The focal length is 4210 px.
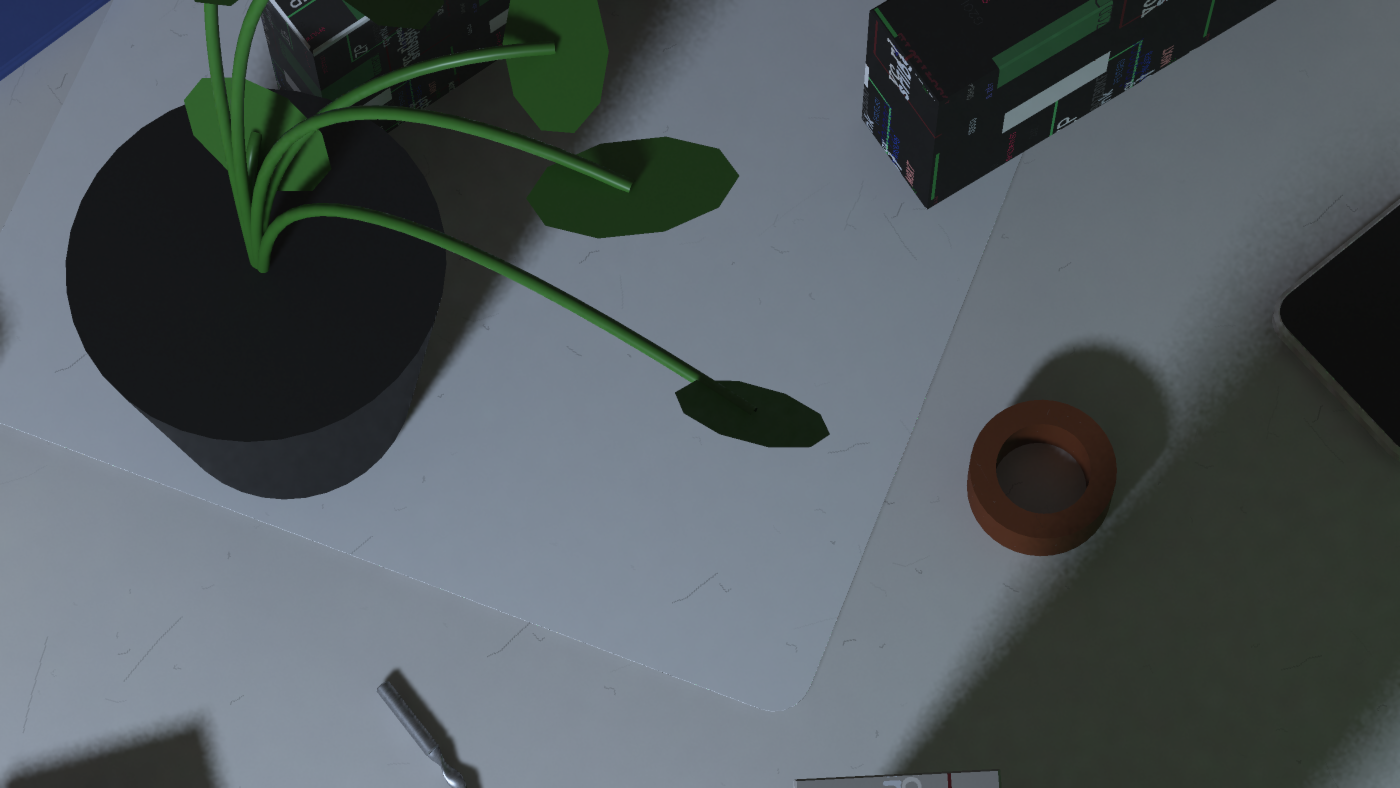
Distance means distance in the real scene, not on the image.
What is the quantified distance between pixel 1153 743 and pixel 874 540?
4.59 inches

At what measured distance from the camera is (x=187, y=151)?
1361 mm

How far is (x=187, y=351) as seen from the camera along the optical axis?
1337 millimetres

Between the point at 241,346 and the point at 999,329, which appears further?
the point at 999,329

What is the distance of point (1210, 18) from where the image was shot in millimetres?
1472

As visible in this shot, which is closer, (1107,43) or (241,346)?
(241,346)

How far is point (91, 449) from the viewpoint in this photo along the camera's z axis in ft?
4.733

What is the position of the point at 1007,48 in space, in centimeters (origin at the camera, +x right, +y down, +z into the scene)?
(10.2, -11.4, 139.4)

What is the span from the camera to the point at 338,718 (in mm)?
1410

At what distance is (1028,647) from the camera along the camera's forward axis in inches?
55.77

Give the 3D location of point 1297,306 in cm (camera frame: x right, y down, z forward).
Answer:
(20.6, -3.0, 145.0)

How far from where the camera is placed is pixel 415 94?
57.88 inches

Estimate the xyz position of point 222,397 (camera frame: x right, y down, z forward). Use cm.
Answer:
(-15.1, 0.1, 133.2)

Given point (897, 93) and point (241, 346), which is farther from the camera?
point (897, 93)

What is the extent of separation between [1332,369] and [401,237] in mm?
328

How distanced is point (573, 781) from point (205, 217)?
0.737 feet

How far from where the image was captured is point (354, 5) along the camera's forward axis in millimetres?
1111

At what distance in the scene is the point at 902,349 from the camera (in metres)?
1.453

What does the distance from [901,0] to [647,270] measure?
0.453ft

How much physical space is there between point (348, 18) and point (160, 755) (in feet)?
0.831

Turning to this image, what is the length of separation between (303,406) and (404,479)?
0.113 meters
